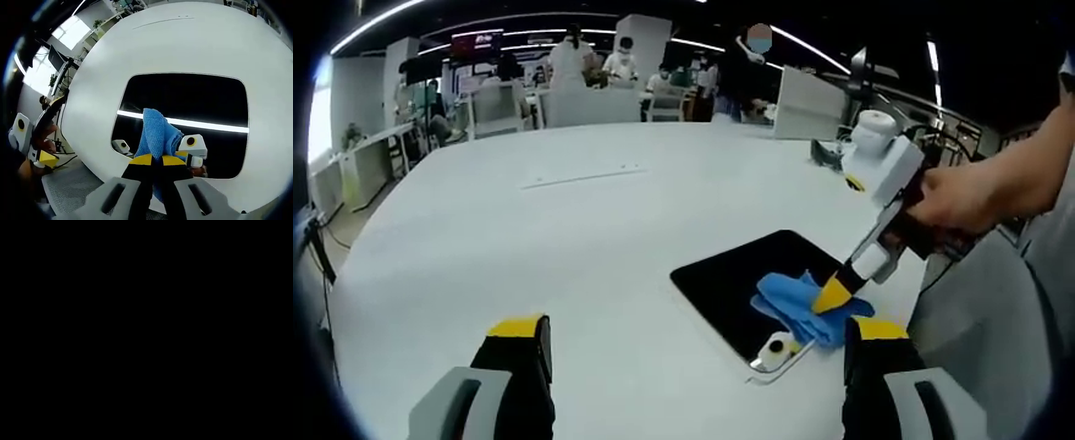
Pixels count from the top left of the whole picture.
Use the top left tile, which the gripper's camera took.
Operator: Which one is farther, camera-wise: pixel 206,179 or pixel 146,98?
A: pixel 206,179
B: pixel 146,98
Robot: B
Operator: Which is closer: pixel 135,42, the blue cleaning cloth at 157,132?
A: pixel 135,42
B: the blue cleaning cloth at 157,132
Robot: B
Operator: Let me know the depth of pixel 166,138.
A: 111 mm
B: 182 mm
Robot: A
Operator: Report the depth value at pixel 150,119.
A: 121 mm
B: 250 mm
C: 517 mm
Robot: A
